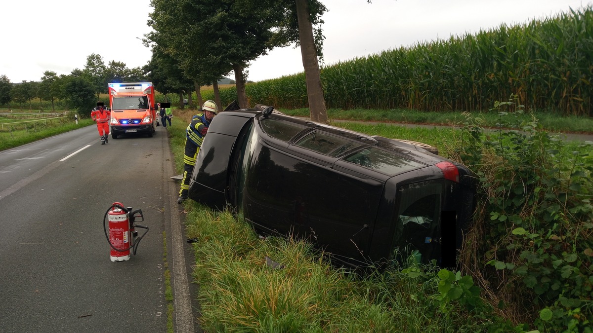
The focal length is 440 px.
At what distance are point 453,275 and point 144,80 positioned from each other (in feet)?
204

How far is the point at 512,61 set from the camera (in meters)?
13.4

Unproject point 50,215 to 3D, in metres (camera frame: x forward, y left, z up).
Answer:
(7.21, 4.07, -0.81)

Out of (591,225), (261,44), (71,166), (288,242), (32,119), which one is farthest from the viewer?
(32,119)

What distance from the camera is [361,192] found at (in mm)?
3740

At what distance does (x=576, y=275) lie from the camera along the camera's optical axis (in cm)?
306

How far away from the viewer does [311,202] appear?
414 cm

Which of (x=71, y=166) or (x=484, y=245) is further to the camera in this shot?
(x=71, y=166)

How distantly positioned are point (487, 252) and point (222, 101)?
47079mm

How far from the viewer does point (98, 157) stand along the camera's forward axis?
1460cm

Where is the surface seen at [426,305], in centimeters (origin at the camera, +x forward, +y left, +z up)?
(339, -101, -108)

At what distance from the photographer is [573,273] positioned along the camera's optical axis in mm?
3105

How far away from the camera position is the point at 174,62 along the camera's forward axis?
37.3 metres

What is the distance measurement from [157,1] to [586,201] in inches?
963

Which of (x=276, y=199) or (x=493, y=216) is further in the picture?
(x=276, y=199)

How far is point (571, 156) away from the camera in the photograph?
363cm

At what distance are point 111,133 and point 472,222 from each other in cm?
2104

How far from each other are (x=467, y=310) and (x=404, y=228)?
0.78 metres

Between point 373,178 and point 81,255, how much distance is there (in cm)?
383

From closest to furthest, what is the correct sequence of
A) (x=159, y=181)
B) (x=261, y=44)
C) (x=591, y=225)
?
(x=591, y=225), (x=159, y=181), (x=261, y=44)

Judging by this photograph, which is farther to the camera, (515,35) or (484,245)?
(515,35)

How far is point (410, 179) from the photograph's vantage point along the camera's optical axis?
3.65 m

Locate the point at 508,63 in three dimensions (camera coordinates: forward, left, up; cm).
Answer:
(1364, -662, 323)
